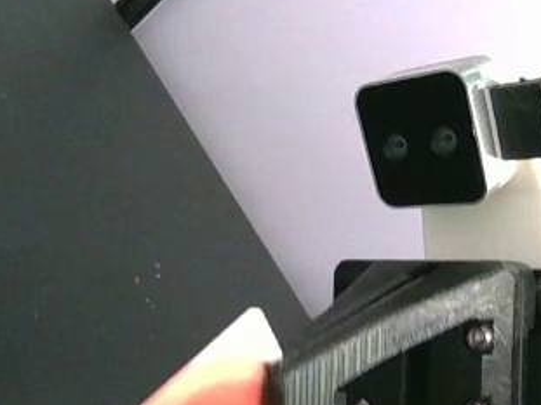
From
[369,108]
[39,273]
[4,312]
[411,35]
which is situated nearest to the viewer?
[369,108]

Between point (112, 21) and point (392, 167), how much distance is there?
0.774m

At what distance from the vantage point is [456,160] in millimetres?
201

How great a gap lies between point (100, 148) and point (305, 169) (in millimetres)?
290

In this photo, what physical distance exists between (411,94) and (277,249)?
2.331 ft

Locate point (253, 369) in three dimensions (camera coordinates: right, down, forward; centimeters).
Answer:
(-0.4, 3.6, 14.6)

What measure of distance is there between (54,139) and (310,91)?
35.9 cm

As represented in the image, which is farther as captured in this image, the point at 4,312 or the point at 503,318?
the point at 4,312

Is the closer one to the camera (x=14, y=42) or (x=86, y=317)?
(x=86, y=317)

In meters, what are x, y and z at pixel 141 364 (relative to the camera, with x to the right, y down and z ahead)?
(-0.098, 0.125, 0.532)

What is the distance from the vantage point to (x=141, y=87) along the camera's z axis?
2.800 feet

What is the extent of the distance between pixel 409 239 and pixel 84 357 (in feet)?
1.484

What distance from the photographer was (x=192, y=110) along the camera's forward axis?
0.974 metres

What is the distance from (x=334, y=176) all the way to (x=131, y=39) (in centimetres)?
31.6

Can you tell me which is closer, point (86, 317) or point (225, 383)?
point (225, 383)

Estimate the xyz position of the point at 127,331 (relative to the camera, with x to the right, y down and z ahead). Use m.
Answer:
(-0.110, 0.101, 0.546)

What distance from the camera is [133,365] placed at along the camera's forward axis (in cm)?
52.4

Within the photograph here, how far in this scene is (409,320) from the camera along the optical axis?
164 mm

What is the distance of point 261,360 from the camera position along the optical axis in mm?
148

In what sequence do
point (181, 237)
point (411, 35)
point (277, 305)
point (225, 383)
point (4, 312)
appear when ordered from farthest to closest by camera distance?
point (411, 35) > point (277, 305) > point (181, 237) > point (4, 312) > point (225, 383)

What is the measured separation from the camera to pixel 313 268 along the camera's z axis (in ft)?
2.894

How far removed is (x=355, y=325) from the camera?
0.163m

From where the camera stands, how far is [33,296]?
1.630 feet
